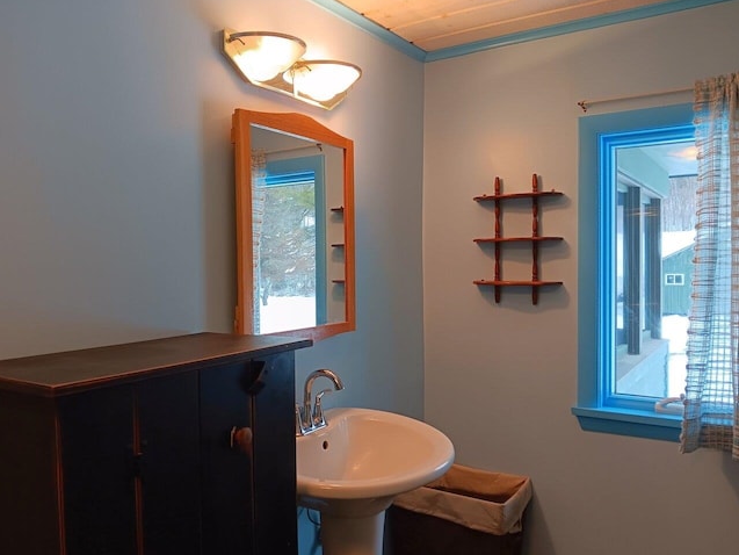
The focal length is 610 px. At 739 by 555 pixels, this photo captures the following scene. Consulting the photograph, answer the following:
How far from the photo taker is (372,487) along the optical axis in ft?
4.91

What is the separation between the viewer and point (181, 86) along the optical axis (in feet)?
5.13

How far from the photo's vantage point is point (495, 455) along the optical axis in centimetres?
254

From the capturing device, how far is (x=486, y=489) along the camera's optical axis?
2.52 meters

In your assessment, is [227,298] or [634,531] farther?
[634,531]

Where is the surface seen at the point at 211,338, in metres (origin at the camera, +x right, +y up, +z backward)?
(-0.38, -0.15, -1.48)

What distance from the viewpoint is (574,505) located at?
237 cm

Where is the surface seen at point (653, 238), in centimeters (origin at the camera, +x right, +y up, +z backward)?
(109, 15, -233)

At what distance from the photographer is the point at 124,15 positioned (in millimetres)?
1428

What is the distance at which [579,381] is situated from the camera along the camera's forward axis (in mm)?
2347

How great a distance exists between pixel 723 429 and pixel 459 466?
1.03m

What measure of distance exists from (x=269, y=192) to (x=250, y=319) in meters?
0.38

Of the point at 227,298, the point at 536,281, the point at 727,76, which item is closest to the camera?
the point at 227,298

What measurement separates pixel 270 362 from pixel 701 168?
1.62 m

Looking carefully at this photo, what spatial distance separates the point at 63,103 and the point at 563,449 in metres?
2.08

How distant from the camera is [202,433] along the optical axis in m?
1.15

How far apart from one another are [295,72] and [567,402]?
5.22 ft

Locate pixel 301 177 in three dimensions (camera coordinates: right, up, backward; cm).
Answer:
(-22, 32, -192)

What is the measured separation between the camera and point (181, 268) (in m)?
1.56

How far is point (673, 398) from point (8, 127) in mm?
2253

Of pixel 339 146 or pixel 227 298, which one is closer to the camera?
pixel 227 298

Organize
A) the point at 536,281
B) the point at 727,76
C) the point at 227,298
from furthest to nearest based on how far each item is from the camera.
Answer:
the point at 536,281 > the point at 727,76 > the point at 227,298

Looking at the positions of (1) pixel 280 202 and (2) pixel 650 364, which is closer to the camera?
(1) pixel 280 202
